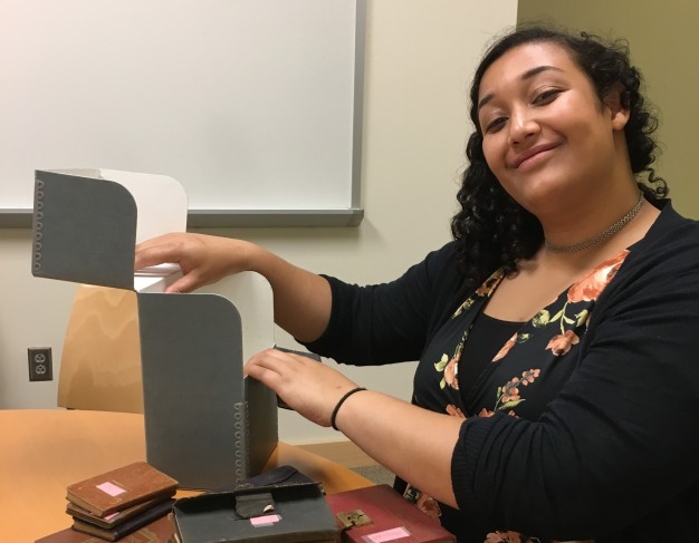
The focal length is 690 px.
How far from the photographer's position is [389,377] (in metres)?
2.68

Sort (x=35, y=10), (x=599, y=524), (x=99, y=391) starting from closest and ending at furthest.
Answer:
(x=599, y=524)
(x=99, y=391)
(x=35, y=10)

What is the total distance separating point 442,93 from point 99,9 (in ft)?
4.00

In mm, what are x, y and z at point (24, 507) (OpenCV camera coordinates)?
(-494, 359, 1043)

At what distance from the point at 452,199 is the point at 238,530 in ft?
6.58

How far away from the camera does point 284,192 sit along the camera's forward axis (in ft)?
8.09

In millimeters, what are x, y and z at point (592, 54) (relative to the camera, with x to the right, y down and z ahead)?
(390, -350, 1103)

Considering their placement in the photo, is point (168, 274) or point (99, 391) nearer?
point (168, 274)

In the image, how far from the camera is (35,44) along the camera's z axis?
7.18 ft

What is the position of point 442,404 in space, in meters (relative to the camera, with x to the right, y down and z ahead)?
(0.16, 0.22, 1.15)

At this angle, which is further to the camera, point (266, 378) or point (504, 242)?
point (504, 242)

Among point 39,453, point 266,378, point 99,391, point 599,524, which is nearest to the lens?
point 599,524

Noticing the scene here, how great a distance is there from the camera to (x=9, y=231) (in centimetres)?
227

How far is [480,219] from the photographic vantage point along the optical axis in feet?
4.45

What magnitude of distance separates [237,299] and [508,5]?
186 centimetres

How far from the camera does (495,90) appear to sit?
1.12 meters

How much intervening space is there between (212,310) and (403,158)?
1.67 metres

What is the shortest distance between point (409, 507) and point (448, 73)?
77.4 inches

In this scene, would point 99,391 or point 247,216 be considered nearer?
point 99,391

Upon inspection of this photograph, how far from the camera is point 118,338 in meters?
1.75

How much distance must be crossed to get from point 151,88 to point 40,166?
0.44 meters

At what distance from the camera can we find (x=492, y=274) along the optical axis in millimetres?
1284

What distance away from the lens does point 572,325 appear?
99 cm
